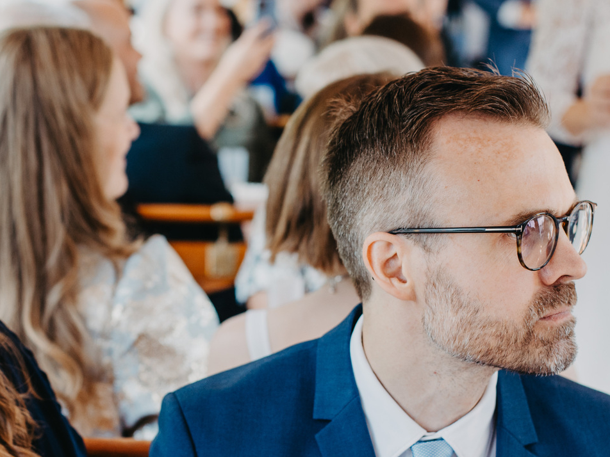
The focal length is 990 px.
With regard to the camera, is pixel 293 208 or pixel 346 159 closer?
pixel 346 159

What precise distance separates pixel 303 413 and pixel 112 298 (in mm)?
914

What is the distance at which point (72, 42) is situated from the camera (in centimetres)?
219

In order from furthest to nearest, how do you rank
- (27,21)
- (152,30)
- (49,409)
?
(152,30)
(27,21)
(49,409)

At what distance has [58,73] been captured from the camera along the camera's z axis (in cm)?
215

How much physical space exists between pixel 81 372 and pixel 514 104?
1.19m

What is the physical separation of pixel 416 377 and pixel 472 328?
0.12m

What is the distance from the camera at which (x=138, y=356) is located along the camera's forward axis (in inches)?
84.9

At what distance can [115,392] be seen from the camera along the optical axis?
2159mm

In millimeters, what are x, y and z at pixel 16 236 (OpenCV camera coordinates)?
(-619, 17, 2112)

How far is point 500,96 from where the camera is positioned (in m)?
1.31

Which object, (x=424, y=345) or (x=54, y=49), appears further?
(x=54, y=49)

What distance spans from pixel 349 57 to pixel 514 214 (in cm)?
211

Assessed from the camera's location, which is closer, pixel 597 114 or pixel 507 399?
pixel 507 399

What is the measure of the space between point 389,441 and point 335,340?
163mm

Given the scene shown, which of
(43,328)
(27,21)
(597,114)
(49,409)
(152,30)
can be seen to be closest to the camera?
(49,409)

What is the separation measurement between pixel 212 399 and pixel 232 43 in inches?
213

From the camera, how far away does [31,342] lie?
2.06 m

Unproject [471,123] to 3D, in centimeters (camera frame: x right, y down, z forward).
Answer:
(22, -14, 130)

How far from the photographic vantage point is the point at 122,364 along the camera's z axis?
2.15 meters

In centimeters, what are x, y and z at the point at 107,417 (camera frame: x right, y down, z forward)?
(-43, 41, 214)

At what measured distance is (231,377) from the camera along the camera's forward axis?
1365 millimetres

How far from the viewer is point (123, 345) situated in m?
2.14
